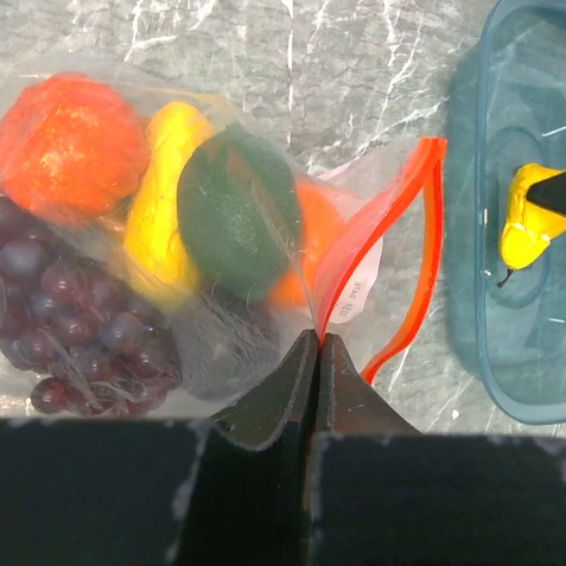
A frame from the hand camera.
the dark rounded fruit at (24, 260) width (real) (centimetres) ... 2
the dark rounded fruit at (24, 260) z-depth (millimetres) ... 233
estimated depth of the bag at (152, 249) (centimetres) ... 25
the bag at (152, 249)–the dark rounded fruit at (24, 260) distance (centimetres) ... 6
